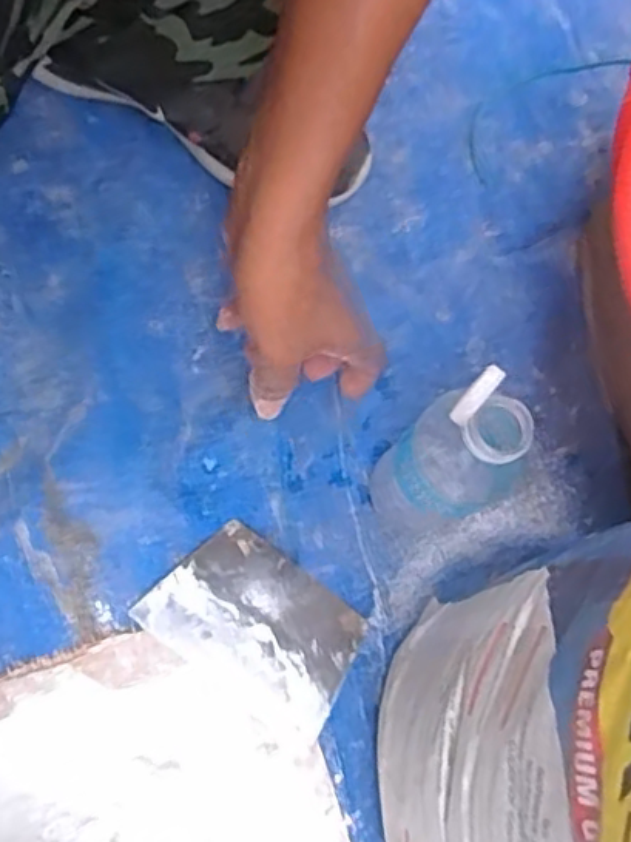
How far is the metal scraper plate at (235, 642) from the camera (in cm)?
56.9
